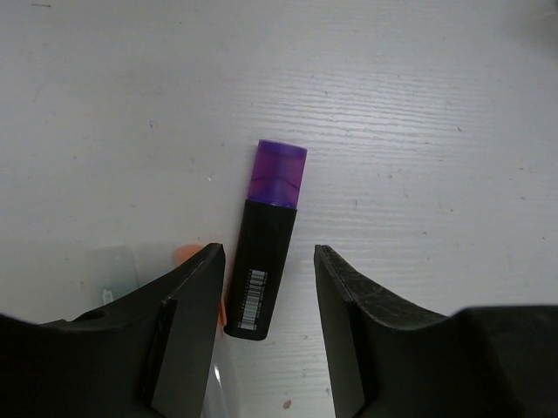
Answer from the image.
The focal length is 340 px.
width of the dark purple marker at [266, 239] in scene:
0.03 meters
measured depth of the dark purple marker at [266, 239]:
0.18 meters
